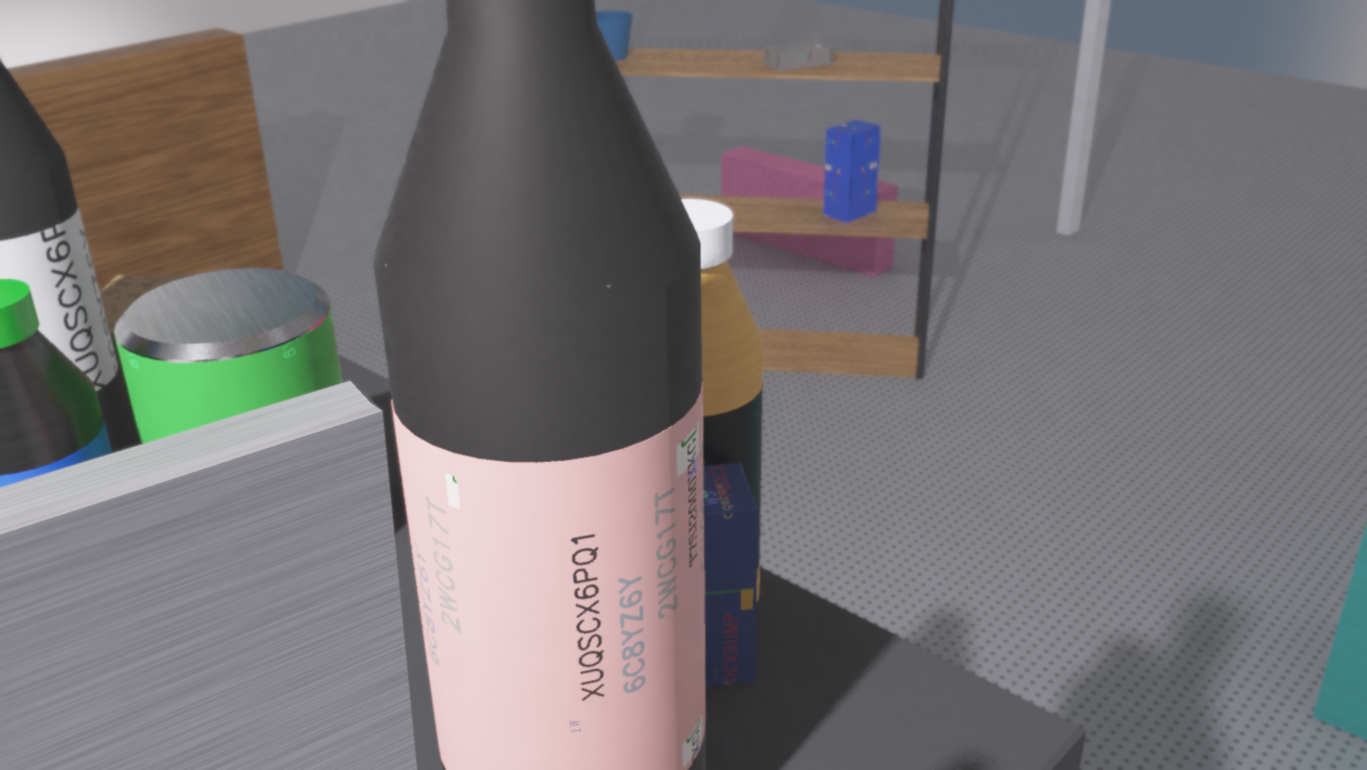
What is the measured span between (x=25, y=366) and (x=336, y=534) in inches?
12.24

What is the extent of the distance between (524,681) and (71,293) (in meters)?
0.33

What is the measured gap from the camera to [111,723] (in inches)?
6.12

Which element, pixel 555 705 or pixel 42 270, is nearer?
pixel 555 705

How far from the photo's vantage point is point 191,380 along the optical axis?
43.4cm

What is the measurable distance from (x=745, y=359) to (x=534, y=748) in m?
0.15

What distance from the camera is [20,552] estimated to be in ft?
0.45

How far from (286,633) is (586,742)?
0.17m

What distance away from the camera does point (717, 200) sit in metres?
2.54

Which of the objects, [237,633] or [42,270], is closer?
[237,633]

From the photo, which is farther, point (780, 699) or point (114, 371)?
point (114, 371)

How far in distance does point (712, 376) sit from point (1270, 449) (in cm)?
209.4

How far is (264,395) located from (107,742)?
0.30 meters

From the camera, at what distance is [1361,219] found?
10.566 ft

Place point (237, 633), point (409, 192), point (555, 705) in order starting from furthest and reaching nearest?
point (555, 705)
point (409, 192)
point (237, 633)

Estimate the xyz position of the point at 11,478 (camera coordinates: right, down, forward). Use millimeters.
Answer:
(-221, 31, 422)

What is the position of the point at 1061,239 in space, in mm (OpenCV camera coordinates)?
(921, -353, 3128)

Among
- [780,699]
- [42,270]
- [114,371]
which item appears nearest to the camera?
[780,699]

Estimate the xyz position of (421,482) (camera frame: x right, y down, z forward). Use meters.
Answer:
(-0.061, 0.023, 0.301)

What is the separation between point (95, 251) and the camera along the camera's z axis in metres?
2.53

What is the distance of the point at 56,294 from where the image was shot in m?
0.53

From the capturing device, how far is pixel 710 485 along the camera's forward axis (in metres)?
0.42

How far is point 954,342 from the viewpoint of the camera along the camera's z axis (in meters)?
2.64
